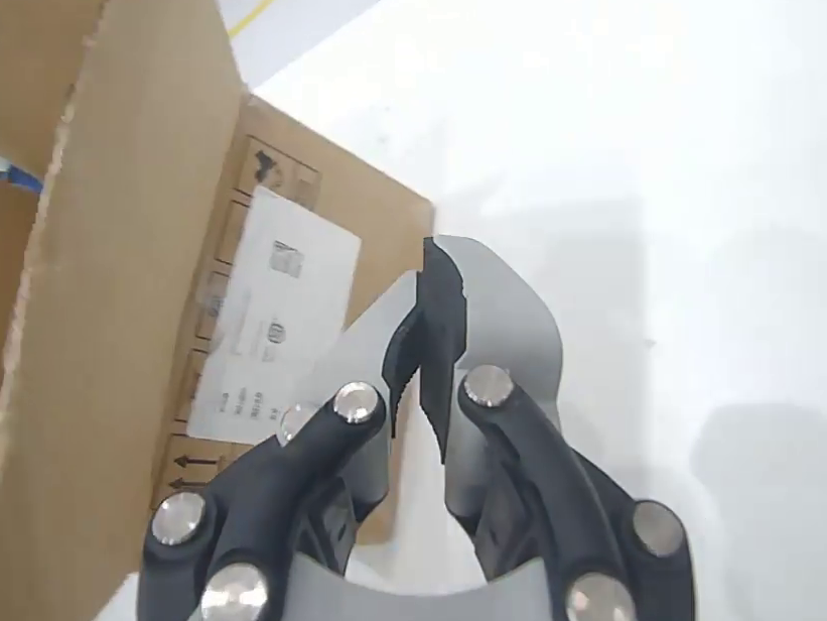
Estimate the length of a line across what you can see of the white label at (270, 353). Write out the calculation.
Physical size ≈ 13.0 cm
Endpoints: (245, 443), (311, 213)
Size in the image = √((311 − 245)² + (443 − 213)²) = 239 px
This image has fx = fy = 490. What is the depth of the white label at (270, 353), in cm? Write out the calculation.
Distance from the camera = focal length × physical size ÷ size in the image = 490 × 13.0 ÷ 239 = 26.7 cm
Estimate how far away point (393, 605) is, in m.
0.060
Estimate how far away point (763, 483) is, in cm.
18.8
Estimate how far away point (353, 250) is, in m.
0.308
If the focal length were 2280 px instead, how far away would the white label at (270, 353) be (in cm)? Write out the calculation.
Distance from the camera = focal length × physical size ÷ size in the image = 2280 × 13.0 ÷ 239 = 124.0 cm
